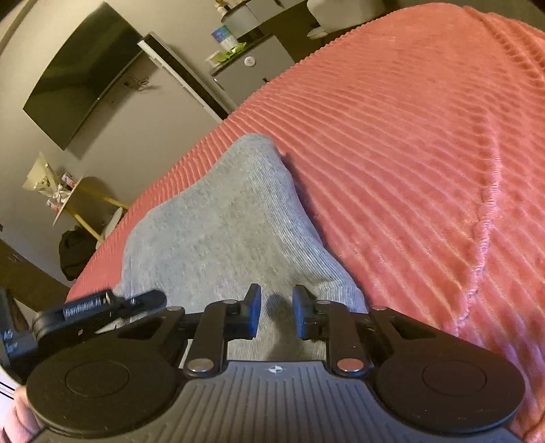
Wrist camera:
<question>Range to the bedspread at column 426, row 153 (millimeters)?</question>
<answer>165 mm.</answer>
<question>What's the distance to pixel column 173, row 251 from the camera position (millimeters)?</question>
<answer>222 mm.</answer>
<question>How far does the camera sit from the point at column 232, row 218 (millimeters)?</question>
<answer>200 mm.</answer>
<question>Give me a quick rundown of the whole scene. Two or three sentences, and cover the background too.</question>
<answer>A black gripper is over a bed with a pinkish-red ribbed cover, with a piece of grey fabric lying in front of its fingers. The view is tilted, and behind the bed there's a dark flat screen on a pale wall, a light wooden piece of furniture with small items near it, and a grey cabinet at the top.</answer>
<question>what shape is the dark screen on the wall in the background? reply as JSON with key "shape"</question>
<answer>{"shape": "rectangular"}</answer>
<question>Verify: pixel column 185, row 100 has smaller depth from the camera than pixel column 481, row 126. Answer yes or no.</question>
<answer>No.</answer>
